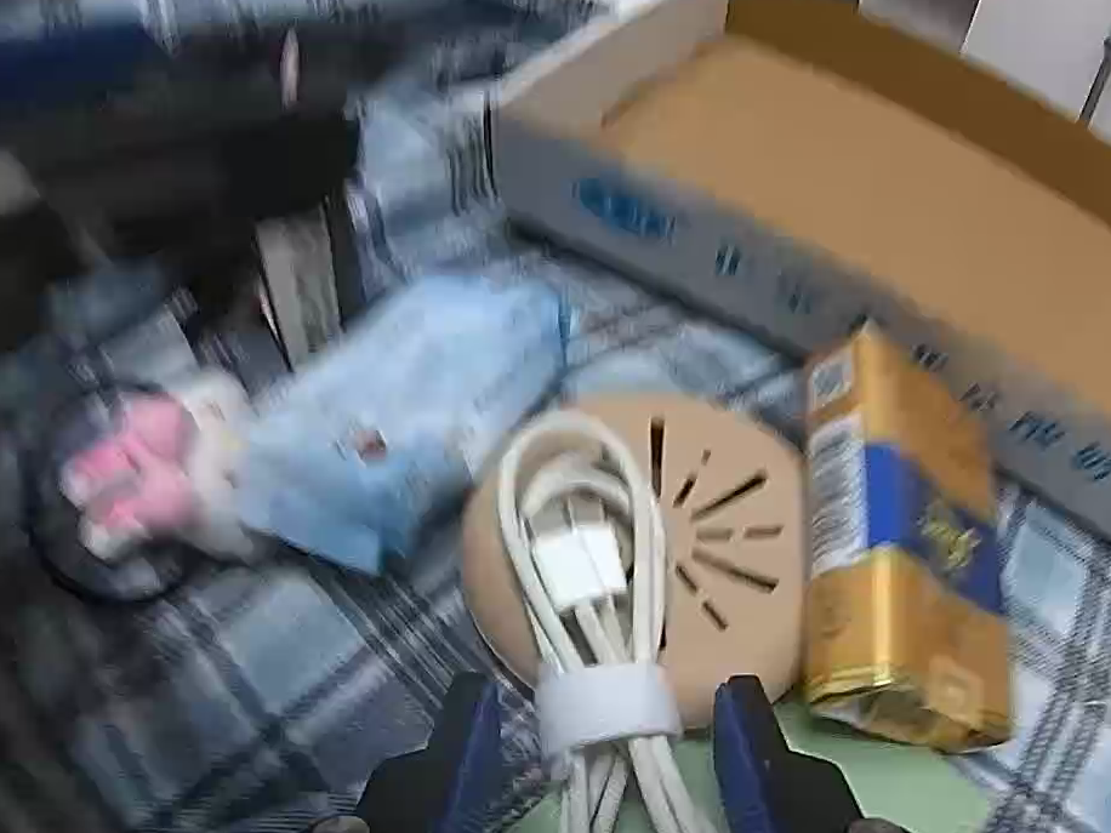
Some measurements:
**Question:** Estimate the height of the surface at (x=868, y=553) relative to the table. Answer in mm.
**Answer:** 35 mm

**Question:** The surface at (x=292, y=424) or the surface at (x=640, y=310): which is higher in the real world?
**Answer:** the surface at (x=292, y=424)

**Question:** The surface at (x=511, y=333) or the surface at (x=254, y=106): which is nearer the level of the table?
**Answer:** the surface at (x=511, y=333)

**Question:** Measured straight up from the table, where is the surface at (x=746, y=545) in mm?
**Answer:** 17 mm

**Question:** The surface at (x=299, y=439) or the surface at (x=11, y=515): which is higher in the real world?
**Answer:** the surface at (x=299, y=439)

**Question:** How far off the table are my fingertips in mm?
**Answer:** 21 mm

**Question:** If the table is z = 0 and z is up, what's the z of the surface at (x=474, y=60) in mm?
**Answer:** 30 mm

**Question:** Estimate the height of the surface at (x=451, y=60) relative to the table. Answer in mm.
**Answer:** 30 mm

